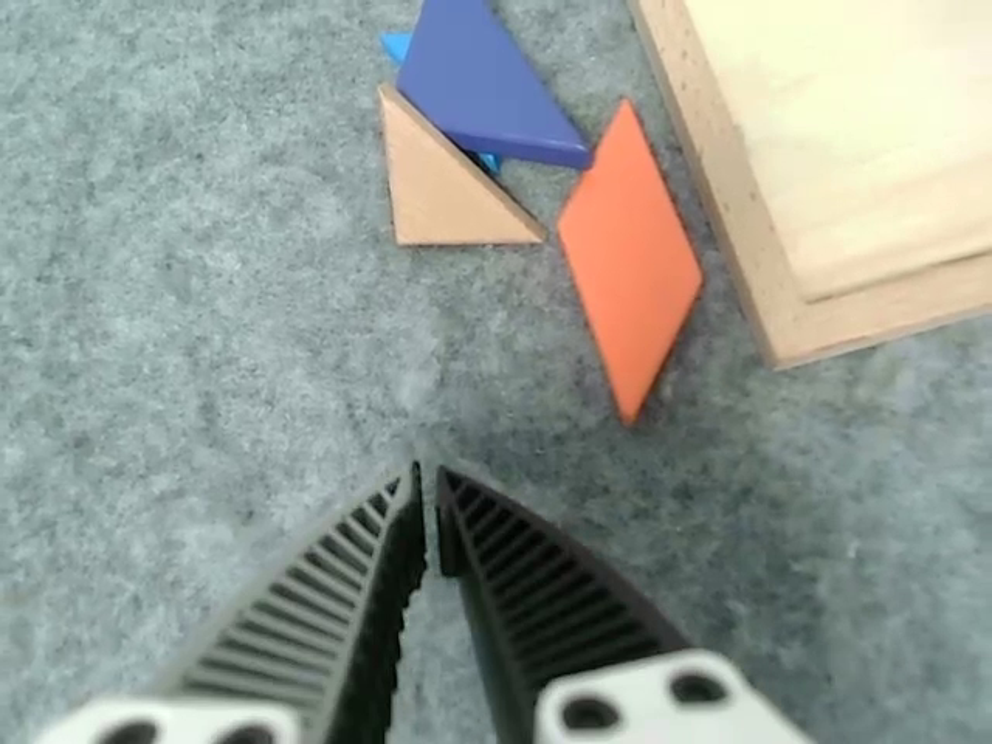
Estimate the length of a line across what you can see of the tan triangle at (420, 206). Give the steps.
Real size ≈ 2.2 cm
Opposite edges: (395, 234), (467, 157)
Size in the image = √((467 - 395)² + (234 - 157)²) = 105 px
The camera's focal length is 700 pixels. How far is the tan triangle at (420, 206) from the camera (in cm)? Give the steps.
Depth = focal length × real size / size in the image = 700 × 2.2 / 105 = 14.7 cm
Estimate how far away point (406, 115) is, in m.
0.147
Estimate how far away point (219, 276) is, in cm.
15.9
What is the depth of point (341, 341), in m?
0.152
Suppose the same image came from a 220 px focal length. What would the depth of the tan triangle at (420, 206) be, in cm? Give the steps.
Depth = focal length × real size / size in the image = 220 × 2.2 / 105 = 4.6 cm
